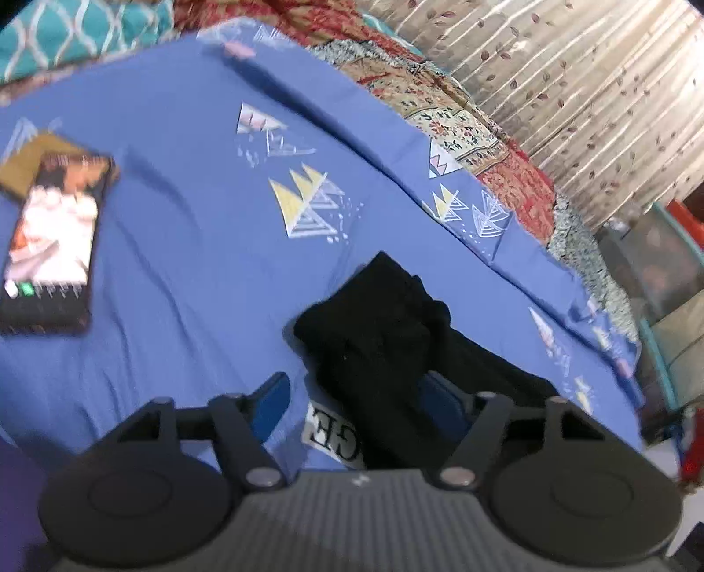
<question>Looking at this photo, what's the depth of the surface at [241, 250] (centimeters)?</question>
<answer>25.7 cm</answer>
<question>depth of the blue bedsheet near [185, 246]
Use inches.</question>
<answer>8.8 in</answer>
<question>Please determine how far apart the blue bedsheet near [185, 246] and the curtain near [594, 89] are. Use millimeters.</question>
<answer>1528 mm</answer>
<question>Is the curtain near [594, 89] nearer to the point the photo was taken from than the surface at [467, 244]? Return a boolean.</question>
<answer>false</answer>
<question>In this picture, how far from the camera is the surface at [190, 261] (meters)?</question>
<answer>0.220 m</answer>
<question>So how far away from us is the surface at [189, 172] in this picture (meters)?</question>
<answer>0.265 m</answer>
